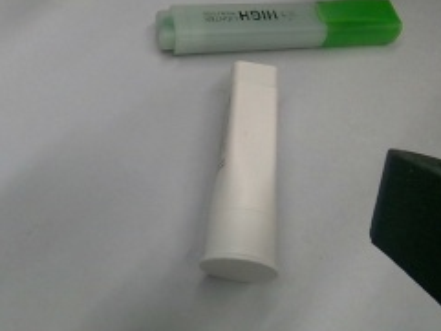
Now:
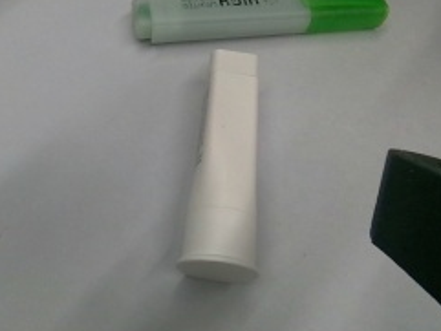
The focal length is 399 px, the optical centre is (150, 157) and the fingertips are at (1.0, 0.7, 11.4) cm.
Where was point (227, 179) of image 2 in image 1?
[248, 183]
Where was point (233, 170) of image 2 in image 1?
[254, 175]
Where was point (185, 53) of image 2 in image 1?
[207, 64]
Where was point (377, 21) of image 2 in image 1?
[391, 36]
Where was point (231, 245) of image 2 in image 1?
[252, 245]
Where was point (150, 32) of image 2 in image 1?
[174, 43]
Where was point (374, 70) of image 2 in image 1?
[387, 83]
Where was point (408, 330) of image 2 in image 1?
out of view
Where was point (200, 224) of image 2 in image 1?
[222, 225]
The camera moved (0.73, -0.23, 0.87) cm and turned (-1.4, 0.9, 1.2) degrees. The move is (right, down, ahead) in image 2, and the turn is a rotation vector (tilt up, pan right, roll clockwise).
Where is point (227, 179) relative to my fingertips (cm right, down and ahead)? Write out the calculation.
Same point in image 1: (248, 183)
Lens distortion: small
Without the rotation = (248, 183) rotated by (1.4, -0.9, -1.2) degrees = (242, 171)
Parallax in x = 242 - 227 = 15 px
Pixels from centre = 242 - 150 = 92 px
Depth = (focal length * move right - pixels from centre * move ahead) / parallax = (399 * 0.73 - 92 * 0.87) / 15 = (291.27 - 80.04) / 15 = 211.23 / 15 = 14.1 cm
Right of the camera = (x - centre x) * depth / focal length = (227 - 150) * 14.1 / 399 = 2.7 cm
Down from the camera = (y - centre y) * depth / focal length = (179 - 157) * 14.1 / 399 = 0.8 cm
Offset = (right, down, depth) - fingertips = (2.7, 0.8, 14.1) - (1.0, 0.7, 11.4) = (1.7, 0.1, 2.7) cm
Would closing now pinch that exact spot? no
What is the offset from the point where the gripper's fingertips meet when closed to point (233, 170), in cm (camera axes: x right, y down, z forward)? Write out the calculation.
Same point in image 1: (254, 175)
Lens distortion: small
Without the rotation = (254, 175) rotated by (1.4, -0.9, -1.2) degrees = (248, 163)
Parallax in x = 248 - 233 = 15 px
Pixels from centre = 248 - 150 = 98 px
Depth = (focal length * move right - pixels from centre * move ahead) / parallax = (399 * 0.73 - 98 * 0.87) / 15 = (291.27 - 85.26) / 15 = 206.01 / 15 = 13.7 cm
Right of the camera = (x - centre x) * depth / focal length = (233 - 150) * 13.7 / 399 = 2.8 cm
Down from the camera = (y - centre y) * depth / focal length = (170 - 157) * 13.7 / 399 = 0.4 cm
Offset = (right, down, depth) - fingertips = (2.8, 0.4, 13.7) - (1.0, 0.7, 11.4) = (1.8, -0.3, 2.3) cm
Would closing now pinch that exact spot? no
